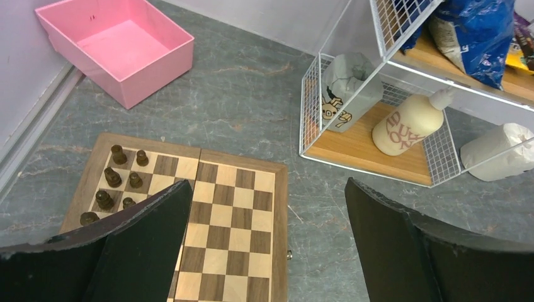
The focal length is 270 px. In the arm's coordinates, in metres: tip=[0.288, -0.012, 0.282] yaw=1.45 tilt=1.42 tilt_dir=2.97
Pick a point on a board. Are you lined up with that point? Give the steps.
Board: at (230, 268)
Where the gripper would land, going straight down: (210, 258)
Gap right in the image: about 0.027 m
Gap up in the image: about -0.011 m
Image right, in the arm's axes = (cos(yaw), sin(yaw)) = (cos(1.45), sin(1.45)) = (0.121, 0.993)
Image up, in the arm's axes = (-sin(yaw), cos(yaw)) = (-0.993, 0.121)
Move = gap right * image right + gap up * image up = 0.027 * (0.121, 0.993) + (-0.011) * (-0.993, 0.121) = (0.014, 0.025) m
Target = tip + move = (0.288, -0.012) + (0.014, 0.025) = (0.302, 0.013) m
Length of the move = sqrt(0.014^2 + 0.025^2) = 0.029 m
Lined up (within 0.02 m)? 0.029 >= 0.02, so no
